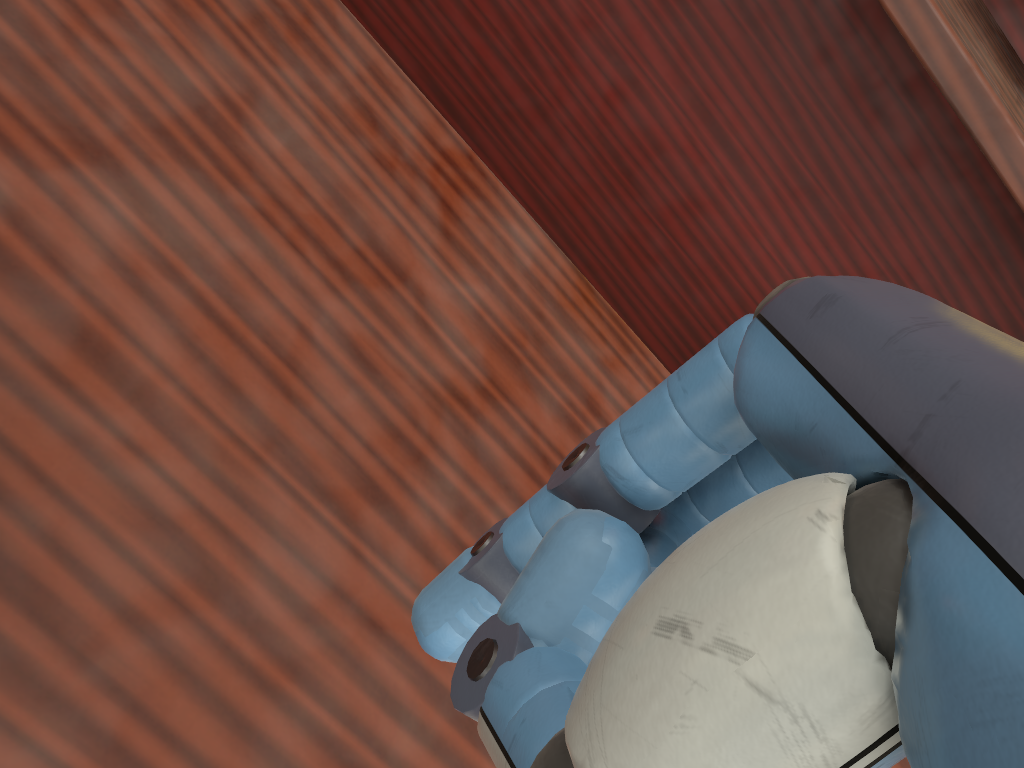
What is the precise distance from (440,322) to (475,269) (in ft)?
0.18

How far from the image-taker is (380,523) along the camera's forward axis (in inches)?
16.18

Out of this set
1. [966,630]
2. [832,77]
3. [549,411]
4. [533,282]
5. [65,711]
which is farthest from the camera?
[832,77]

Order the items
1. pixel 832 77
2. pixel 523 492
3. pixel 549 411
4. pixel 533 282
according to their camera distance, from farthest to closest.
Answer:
pixel 832 77 > pixel 533 282 > pixel 549 411 > pixel 523 492

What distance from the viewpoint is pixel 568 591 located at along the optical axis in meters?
0.12

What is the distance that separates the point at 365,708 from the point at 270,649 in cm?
4.7

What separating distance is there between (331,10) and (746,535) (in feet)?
1.72

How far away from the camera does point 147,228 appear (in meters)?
0.39

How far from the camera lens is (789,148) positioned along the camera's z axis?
129.4 cm

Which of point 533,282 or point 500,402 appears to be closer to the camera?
point 500,402

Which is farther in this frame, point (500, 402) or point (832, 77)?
point (832, 77)

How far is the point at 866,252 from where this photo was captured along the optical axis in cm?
135.0

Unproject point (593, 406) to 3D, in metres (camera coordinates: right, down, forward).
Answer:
(0.049, 0.013, 0.556)

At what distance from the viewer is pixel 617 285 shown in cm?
152.6

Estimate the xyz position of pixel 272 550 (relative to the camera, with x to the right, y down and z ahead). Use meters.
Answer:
(-0.095, 0.066, 0.369)

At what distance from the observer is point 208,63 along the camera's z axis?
45.2cm

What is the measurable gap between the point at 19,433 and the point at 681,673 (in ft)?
0.99

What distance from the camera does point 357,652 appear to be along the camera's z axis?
0.38 meters

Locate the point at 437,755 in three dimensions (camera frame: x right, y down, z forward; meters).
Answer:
(-0.031, 0.153, 0.383)

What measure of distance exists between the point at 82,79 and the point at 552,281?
285 mm

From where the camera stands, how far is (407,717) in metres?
0.38

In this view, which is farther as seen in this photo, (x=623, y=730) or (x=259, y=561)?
(x=259, y=561)

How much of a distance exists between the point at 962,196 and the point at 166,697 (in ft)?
4.07
